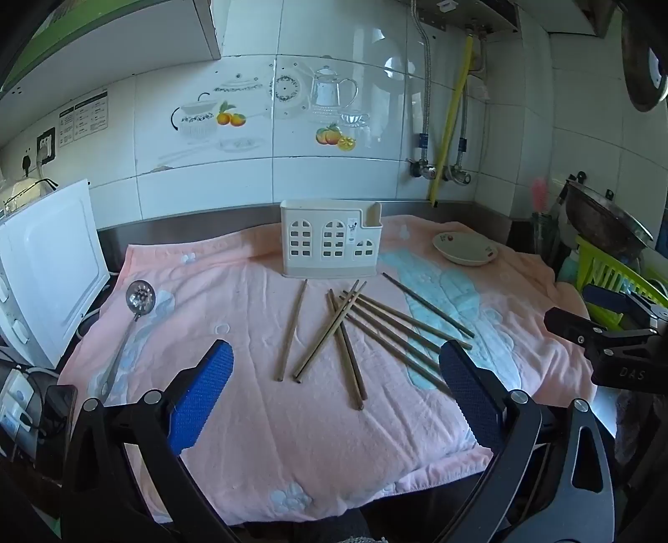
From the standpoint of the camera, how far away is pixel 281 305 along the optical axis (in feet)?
1.393

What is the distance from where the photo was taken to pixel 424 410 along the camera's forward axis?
255mm

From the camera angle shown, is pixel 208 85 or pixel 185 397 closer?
pixel 185 397

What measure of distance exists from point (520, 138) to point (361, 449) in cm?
82.6

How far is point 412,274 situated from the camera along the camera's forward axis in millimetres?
543

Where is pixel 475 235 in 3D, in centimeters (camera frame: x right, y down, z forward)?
(41.2, -10.2, 68.0)

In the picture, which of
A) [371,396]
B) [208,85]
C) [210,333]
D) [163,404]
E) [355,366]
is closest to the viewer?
[163,404]

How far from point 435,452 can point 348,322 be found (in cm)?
23.6

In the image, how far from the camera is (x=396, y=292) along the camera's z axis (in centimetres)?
48.0

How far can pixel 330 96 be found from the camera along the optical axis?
0.494 meters

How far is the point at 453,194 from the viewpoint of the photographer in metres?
0.732

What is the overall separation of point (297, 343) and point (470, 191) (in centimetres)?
74.2

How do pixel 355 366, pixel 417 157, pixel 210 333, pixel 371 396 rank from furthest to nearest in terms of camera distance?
pixel 417 157
pixel 210 333
pixel 355 366
pixel 371 396

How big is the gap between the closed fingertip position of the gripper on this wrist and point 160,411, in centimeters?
9.2

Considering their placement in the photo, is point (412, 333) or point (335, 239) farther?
point (335, 239)

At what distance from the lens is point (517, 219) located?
2.064ft

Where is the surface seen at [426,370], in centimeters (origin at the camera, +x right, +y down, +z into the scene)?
(11.9, 13.3, 30.8)

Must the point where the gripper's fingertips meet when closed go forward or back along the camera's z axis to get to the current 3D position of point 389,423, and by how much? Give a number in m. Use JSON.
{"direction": "forward", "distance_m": 0.111}

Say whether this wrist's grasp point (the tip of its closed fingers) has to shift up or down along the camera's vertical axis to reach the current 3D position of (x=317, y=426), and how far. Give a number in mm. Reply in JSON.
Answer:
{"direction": "down", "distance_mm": 132}

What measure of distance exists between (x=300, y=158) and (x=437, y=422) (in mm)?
562

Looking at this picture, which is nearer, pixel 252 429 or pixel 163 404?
pixel 163 404

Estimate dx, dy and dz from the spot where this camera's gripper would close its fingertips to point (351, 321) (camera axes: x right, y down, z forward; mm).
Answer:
(24, 46, 268)

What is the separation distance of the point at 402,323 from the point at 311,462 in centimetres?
26.0

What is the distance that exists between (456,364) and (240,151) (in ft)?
1.846

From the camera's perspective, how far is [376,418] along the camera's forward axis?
0.249 m

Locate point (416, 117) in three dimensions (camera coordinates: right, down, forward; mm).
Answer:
(215, -410, 580)

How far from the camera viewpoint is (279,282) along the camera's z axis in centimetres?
48.6
